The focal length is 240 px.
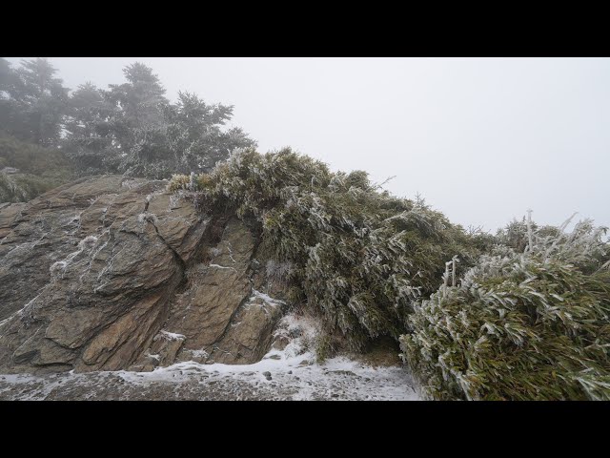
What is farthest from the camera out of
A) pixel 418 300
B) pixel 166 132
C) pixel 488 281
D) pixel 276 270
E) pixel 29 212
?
pixel 166 132

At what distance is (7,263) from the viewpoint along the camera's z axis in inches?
239

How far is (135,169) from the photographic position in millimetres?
11688

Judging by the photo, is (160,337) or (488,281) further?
(160,337)

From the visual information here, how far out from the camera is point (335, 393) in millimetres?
4152

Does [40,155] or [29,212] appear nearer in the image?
[29,212]

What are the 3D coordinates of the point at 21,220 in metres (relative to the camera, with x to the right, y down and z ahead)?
(-8.70, -0.25, 7.34)

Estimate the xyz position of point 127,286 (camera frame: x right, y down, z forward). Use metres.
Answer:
(-4.02, 1.31, 5.42)

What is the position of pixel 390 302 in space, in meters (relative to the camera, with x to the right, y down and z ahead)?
(1.86, 1.61, 5.23)

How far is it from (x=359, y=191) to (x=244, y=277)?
13.2 feet

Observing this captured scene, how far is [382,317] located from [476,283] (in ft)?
6.13

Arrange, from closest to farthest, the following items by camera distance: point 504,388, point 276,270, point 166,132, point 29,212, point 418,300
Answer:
1. point 504,388
2. point 418,300
3. point 276,270
4. point 29,212
5. point 166,132

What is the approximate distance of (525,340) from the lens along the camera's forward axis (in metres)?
3.43

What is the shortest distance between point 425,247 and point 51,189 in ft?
44.4

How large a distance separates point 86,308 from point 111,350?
1.14m

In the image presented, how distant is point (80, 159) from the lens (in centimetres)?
1325

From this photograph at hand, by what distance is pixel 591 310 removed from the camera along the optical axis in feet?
11.4

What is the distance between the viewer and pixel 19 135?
19797 mm

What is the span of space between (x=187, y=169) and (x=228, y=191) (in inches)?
236

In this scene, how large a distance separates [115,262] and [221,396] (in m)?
3.97

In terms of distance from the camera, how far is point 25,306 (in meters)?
5.38

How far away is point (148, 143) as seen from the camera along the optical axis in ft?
38.9

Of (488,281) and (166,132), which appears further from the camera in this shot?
(166,132)
